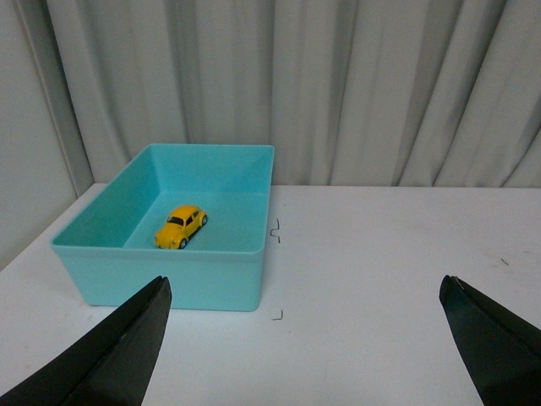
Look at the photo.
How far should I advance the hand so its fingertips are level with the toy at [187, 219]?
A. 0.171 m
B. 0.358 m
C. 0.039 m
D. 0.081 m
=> B.
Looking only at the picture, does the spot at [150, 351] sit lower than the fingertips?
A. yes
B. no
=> A.
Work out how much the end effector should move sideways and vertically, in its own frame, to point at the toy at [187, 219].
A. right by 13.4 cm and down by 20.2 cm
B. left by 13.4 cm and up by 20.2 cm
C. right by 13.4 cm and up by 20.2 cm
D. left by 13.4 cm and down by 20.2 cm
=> D.
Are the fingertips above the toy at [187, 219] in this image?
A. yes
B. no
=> B.
